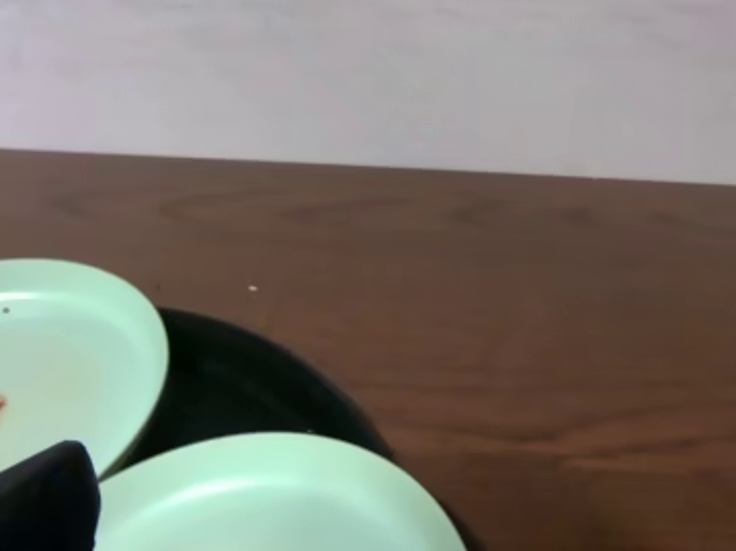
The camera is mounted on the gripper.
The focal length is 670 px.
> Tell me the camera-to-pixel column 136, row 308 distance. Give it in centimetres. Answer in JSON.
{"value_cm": 36.7}
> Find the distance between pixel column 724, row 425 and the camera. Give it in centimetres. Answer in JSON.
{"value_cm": 33.3}
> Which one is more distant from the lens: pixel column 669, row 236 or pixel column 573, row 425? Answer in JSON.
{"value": "pixel column 669, row 236"}
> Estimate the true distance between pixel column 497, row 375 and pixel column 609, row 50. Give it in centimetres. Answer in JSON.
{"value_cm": 32.8}
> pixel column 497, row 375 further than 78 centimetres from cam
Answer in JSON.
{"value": false}
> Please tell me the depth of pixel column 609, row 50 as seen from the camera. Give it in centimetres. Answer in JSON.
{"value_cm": 54.2}
